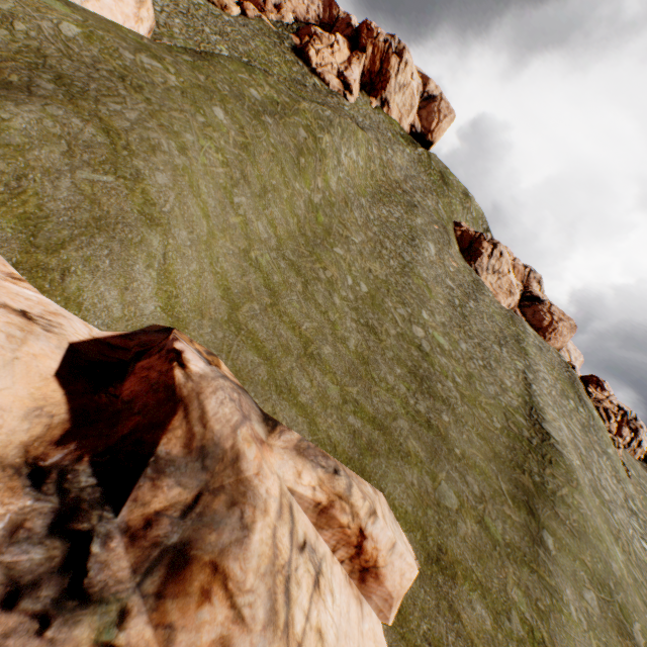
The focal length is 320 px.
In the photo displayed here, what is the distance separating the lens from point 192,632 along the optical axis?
16.6 feet

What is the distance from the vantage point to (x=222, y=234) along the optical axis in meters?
15.6

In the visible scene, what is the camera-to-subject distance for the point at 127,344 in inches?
372

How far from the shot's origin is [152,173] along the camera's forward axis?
12562 mm

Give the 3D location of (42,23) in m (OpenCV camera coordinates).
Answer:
(-12.07, -12.89, 13.91)

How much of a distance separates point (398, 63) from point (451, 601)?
7507 cm

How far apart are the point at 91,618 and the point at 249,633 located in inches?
94.6

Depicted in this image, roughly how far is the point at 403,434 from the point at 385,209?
93.4ft

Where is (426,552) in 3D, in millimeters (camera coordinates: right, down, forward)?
(3923, 8754, 12367)

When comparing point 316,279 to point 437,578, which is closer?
point 437,578

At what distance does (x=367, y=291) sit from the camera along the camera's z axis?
984 inches

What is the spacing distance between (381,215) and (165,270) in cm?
2891

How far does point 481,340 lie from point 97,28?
118ft

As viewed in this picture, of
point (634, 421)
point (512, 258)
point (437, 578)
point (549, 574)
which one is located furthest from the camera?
point (512, 258)

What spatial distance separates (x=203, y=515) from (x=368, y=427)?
10.3 meters

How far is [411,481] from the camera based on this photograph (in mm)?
14578

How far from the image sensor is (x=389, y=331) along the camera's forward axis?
23.3 metres

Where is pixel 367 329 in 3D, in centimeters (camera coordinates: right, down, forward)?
(295, 37, 2172)

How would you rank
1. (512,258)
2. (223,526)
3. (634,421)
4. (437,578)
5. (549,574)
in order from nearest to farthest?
(223,526)
(437,578)
(549,574)
(634,421)
(512,258)

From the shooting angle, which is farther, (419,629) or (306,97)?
(306,97)

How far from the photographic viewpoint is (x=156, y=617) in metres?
5.14

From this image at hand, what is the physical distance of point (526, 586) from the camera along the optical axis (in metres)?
13.6

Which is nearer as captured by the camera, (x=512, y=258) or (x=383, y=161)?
(x=383, y=161)
